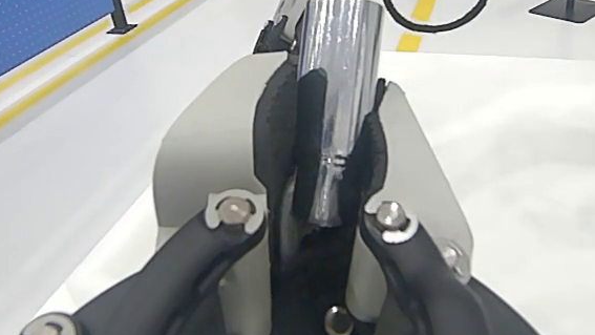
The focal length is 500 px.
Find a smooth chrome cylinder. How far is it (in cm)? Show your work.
Pixel: (340, 27)
Endpoints: (297, 107), (367, 113)
Apparent span = √((367 − 297)² + (113 − 107)²) = 70 px
Actual span ≈ 1.7 cm
Depth = focal length × actual span / apparent span = 500 × 1.7 / 70 = 12.1 cm
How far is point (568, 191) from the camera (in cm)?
49.8
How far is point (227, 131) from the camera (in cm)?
10.3
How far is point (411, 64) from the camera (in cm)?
78.2
